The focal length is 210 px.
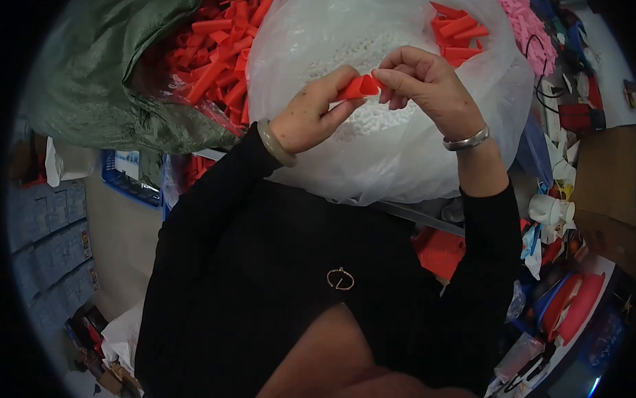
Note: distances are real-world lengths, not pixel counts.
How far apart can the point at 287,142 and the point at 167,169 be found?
809mm

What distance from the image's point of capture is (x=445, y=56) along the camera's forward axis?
11.62 inches

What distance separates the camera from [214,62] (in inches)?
10.83

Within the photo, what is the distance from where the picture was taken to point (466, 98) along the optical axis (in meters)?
0.142

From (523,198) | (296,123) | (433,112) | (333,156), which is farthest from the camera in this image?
(523,198)

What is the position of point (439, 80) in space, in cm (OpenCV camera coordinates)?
(11.3, -11.2, 15.2)

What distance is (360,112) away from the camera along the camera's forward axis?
36.4 cm

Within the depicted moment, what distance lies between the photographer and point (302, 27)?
0.677ft

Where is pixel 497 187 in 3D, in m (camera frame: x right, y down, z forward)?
(0.195, -0.012, 0.170)

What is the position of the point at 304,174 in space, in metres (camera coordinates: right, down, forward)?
(-0.020, -0.037, 0.322)

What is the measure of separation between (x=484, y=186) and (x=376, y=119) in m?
0.242

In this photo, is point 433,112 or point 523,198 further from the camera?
point 523,198

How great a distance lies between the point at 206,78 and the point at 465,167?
15.98 inches

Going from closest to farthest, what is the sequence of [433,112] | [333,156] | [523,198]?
[433,112]
[333,156]
[523,198]

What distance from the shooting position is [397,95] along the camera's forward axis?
0.204m

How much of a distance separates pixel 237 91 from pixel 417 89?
1.008ft

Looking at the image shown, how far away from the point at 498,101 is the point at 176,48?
0.576 m

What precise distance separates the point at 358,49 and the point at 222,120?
29.3cm

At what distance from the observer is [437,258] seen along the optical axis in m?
0.646

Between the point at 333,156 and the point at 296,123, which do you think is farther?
the point at 333,156

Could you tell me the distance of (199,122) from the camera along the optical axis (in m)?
0.321

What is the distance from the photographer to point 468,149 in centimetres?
17.3
